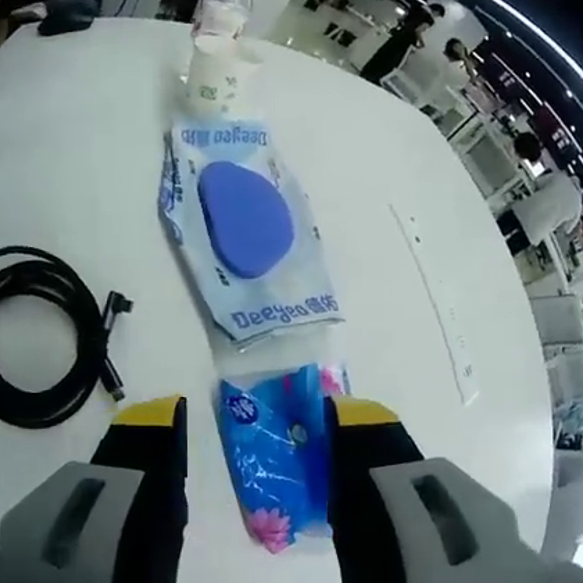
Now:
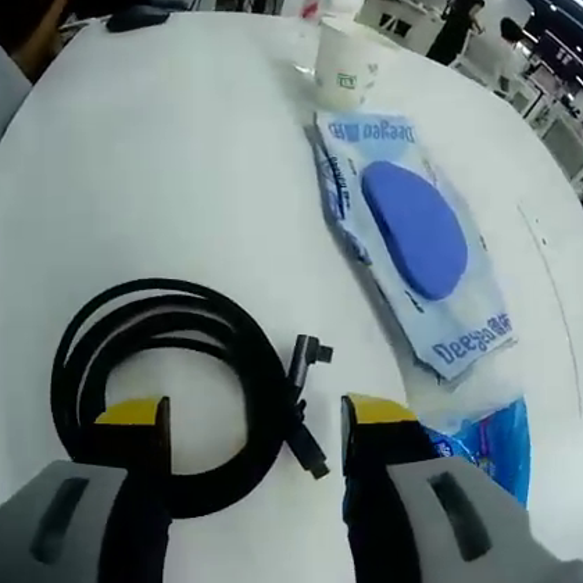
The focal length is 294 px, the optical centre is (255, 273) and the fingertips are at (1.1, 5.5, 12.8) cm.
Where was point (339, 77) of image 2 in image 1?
[201, 89]
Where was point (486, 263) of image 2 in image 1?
[316, 250]
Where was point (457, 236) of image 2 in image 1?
[284, 225]
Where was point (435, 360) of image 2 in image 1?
[229, 324]
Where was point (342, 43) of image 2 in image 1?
[205, 60]
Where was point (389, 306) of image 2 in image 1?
[192, 277]
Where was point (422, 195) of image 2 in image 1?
[258, 190]
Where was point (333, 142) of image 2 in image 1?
[182, 146]
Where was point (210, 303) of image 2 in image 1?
[53, 265]
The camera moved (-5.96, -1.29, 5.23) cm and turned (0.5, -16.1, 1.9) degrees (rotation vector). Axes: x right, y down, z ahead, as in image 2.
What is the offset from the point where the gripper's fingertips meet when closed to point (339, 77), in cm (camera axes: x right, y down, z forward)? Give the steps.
In image 1: (201, 89)
Lens distortion: too large to triangulate
Estimated depth ≈ 20.7 cm
Right of the camera ≈ 7.3 cm
Down from the camera ≈ -17.1 cm
From the fingertips = (right, down, depth) − fingertips = (7.3, -17.1, 20.7) − (1.1, 5.5, 12.8) = (6.2, -22.6, 7.9) cm
Between the fingers? no
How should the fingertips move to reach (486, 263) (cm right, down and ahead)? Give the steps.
In image 1: (316, 250)
Lens distortion: too large to triangulate
Estimated depth ≈ 17.7 cm
Right of the camera ≈ 18.0 cm
Down from the camera ≈ -0.8 cm
From the fingertips = (right, down, depth) − fingertips = (18.0, -0.8, 17.7) − (1.1, 5.5, 12.8) = (16.9, -6.3, 4.9) cm
Between the fingers? no
